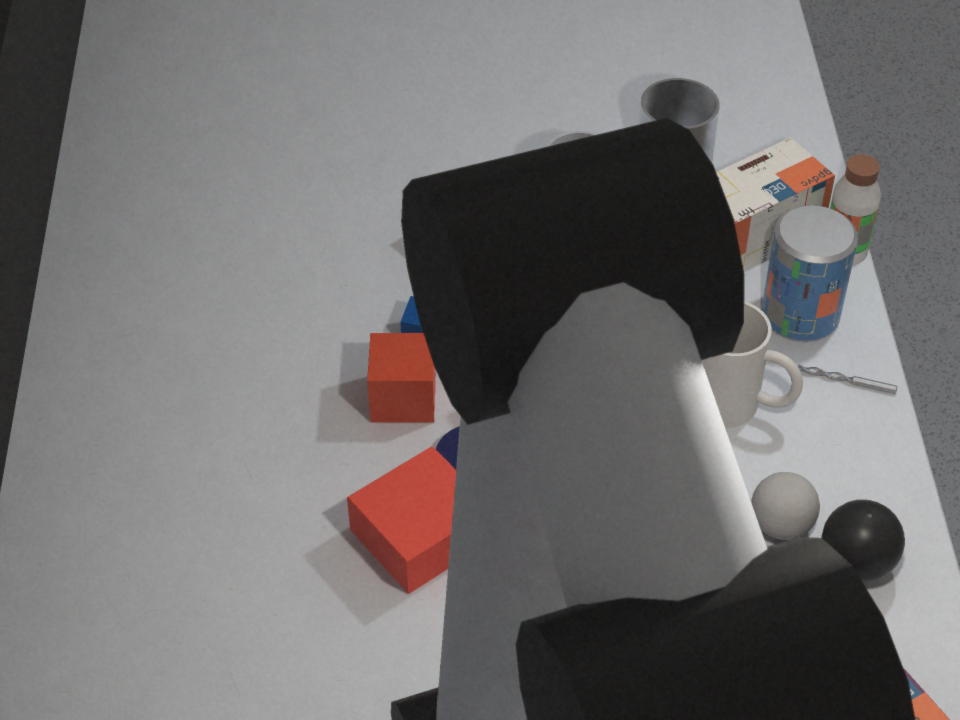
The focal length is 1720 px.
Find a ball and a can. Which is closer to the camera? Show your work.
Ball: at (866, 537), depth ≈ 137.8 cm
Can: at (809, 272), depth ≈ 153.2 cm
Depths: 137.8 < 153.2
Closer to the camera: ball
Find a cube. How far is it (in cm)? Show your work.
Location: (400, 379)
Opposite edges: (401, 333), (401, 422)
Apparent size = 422 − 333 = 89 px
Physical size ≈ 7.9 cm
Depth = focal length × physical size ÷ apparent size = 1720 × 7.9 ÷ 89 = 152.7 cm
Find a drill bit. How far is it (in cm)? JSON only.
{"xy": [851, 379], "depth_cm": 156.3}
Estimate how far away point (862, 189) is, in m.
1.604
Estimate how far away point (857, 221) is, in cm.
162.5
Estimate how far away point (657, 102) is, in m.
1.721
